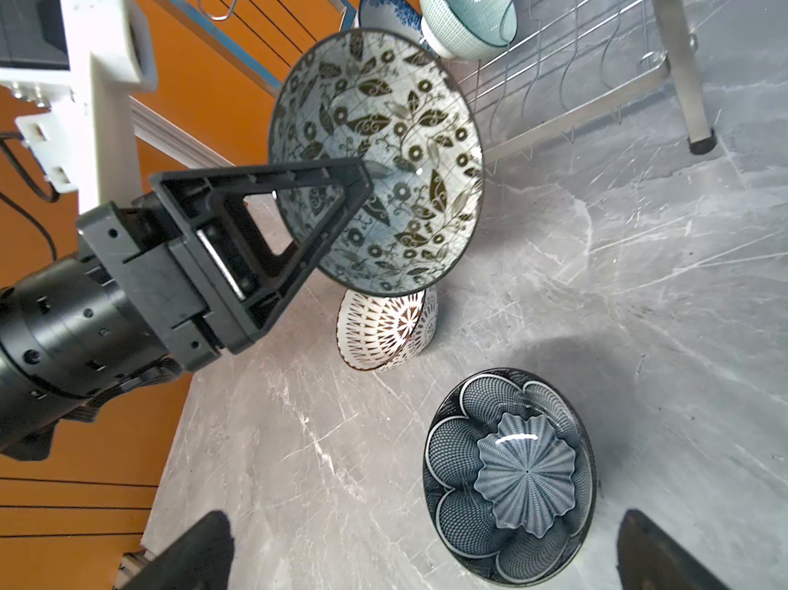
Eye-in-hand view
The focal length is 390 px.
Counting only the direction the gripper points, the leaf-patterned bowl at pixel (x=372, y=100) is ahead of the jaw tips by 6.6 in.
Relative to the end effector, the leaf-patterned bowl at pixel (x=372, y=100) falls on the left.
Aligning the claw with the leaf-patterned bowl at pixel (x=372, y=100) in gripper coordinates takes 1.2 in left and 3.5 in up.
